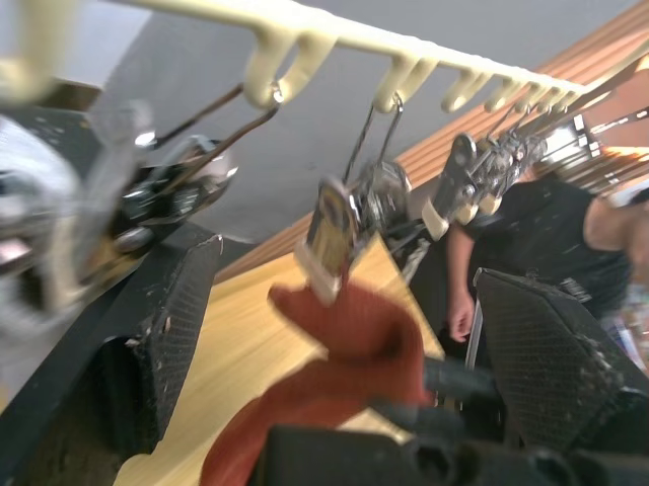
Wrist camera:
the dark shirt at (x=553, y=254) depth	95.6 centimeters
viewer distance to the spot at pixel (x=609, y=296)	96.8 centimeters
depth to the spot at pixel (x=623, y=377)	6.4 centimeters
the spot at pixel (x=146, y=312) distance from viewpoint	6.5 centimeters
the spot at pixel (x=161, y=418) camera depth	7.1 centimeters
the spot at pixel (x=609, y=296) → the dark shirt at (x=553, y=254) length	18.0 centimeters
